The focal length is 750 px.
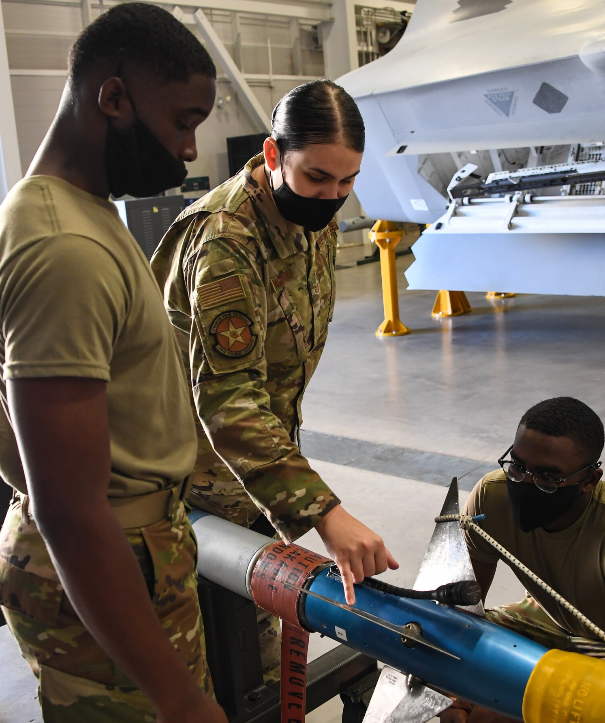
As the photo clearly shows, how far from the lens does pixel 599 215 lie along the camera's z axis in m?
5.06

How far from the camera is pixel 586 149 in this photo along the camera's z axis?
574cm

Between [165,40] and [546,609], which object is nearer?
[165,40]

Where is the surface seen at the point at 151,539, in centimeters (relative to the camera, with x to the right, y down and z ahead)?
(-21, 24, 102)

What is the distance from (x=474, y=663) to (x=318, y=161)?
3.08 ft

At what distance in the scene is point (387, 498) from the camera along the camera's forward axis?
11.2 ft

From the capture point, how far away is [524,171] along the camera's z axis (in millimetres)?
5667

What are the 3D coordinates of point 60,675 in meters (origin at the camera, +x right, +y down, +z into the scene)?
(-0.33, 0.43, 1.03)

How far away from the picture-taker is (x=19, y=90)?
969cm

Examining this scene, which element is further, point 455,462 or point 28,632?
point 455,462

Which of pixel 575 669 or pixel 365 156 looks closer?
pixel 575 669

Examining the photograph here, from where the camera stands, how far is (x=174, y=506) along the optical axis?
108 cm

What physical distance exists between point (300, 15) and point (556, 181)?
331 inches

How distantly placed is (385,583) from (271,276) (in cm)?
70

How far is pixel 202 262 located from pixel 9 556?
665 millimetres

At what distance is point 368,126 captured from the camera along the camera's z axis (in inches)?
250

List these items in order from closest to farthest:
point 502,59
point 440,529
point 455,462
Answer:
point 440,529, point 455,462, point 502,59

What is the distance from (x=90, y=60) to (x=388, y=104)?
219 inches

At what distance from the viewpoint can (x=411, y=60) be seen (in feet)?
19.9

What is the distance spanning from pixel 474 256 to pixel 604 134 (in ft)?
4.18

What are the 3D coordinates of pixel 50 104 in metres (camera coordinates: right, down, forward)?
(-3.35, -3.43, 10.01)

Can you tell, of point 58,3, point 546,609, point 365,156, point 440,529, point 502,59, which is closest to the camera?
point 440,529

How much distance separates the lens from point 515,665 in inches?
43.1
